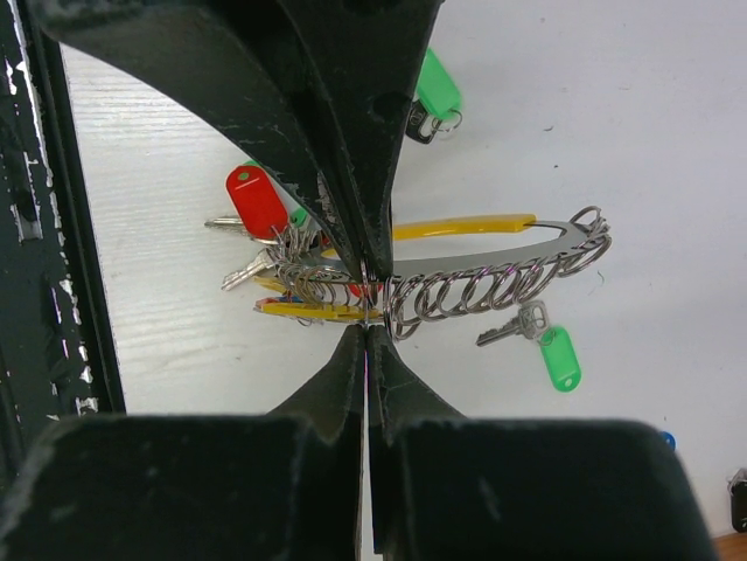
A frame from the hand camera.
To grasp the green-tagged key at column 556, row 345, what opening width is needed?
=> 2 centimeters, roughly.
